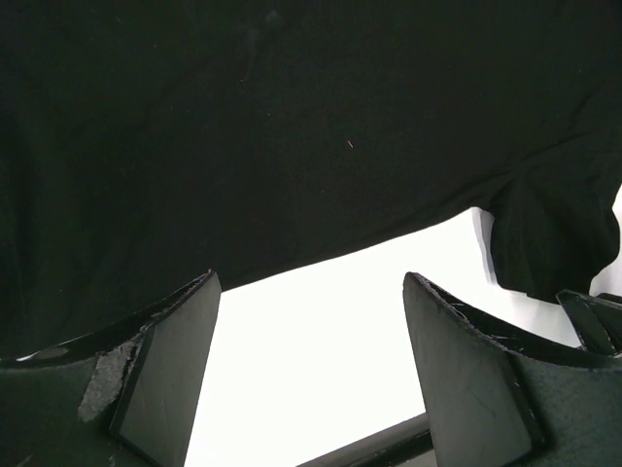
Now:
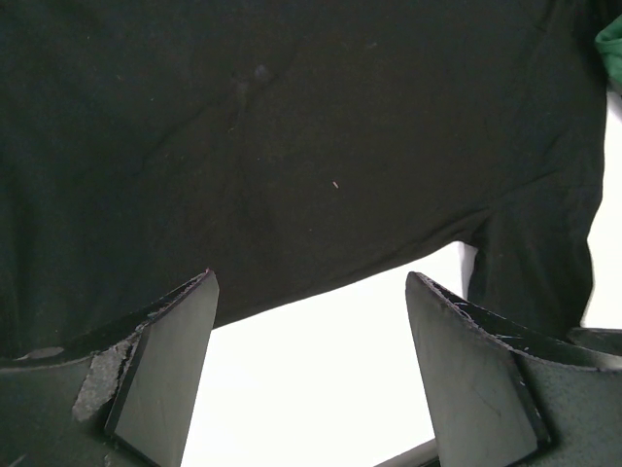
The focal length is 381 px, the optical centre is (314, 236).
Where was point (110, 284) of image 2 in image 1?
[114, 243]
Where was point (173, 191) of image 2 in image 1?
[179, 146]
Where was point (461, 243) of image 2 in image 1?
[479, 209]
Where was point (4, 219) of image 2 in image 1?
[1, 172]
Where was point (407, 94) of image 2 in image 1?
[429, 47]
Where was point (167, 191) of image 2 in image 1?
[172, 146]
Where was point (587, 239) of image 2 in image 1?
[612, 208]
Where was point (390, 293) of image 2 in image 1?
[403, 259]
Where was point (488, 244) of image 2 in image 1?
[506, 212]
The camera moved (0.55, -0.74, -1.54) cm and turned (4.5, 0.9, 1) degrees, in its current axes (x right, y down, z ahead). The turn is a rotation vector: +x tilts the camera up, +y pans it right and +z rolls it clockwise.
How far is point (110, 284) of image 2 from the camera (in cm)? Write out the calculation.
In image 1: (114, 243)
Lens distortion: small
Without the rotation = (114, 243) rotated by (-4.5, -0.9, -1) degrees = (106, 277)
Shift in y = 277 − 284 = -7 px, too small to triangulate
Depth ≈ 30.4 cm
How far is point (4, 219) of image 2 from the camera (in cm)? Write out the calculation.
In image 1: (1, 172)
Lens distortion: small
Without the rotation = (1, 172) rotated by (-4.5, -0.9, -1) degrees = (-7, 207)
Shift in y = 207 − 219 = -12 px
Pixels from centre = 207 − 236 = -29 px
Depth = (focal length × move down − pixels from centre × move ahead) ÷ shift = (381 × (-0.74) − (-29) × (-1.54)) ÷ (-12) = (-281.94 − 44.66) ÷ (-12) = -326.6 ÷ (-12) = 27.2 cm
